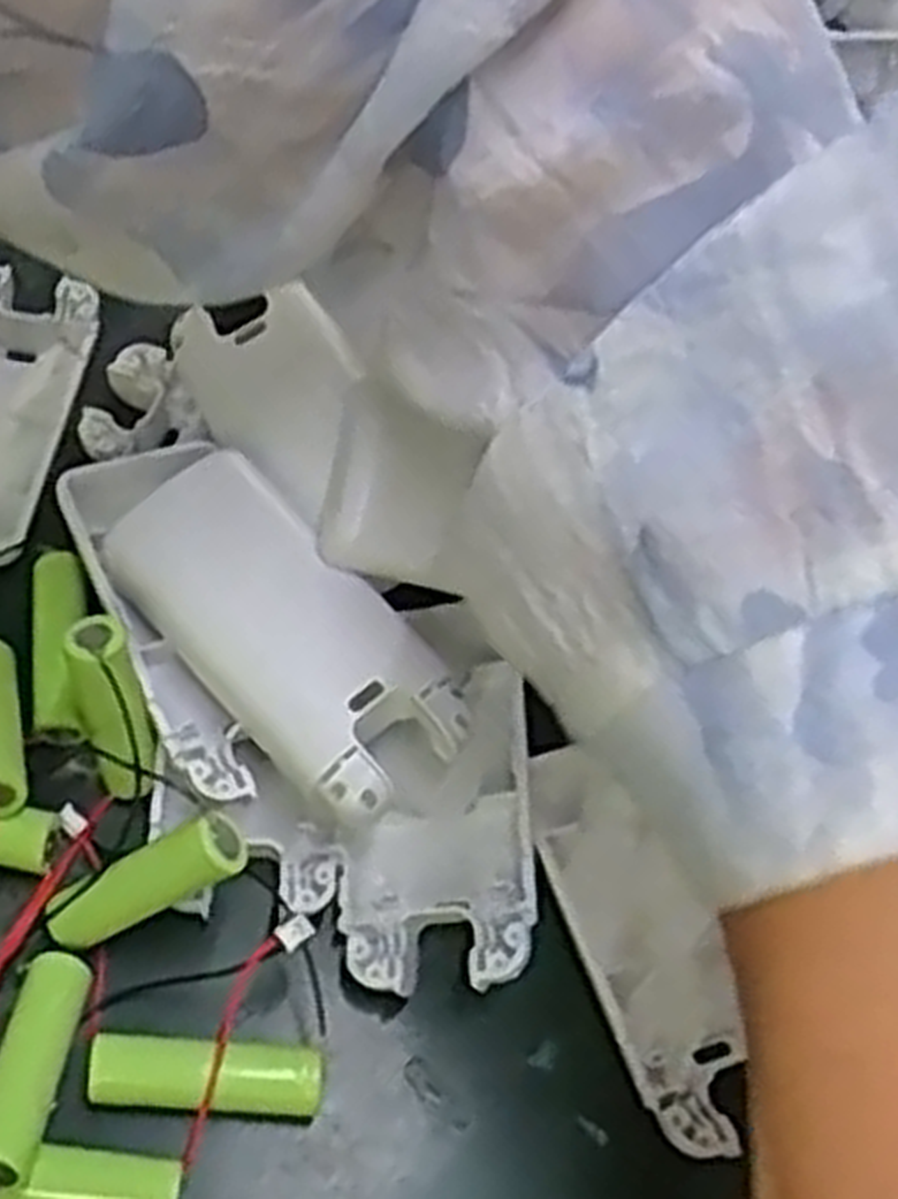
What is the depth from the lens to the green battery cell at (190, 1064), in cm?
29.4
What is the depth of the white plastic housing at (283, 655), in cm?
32.0
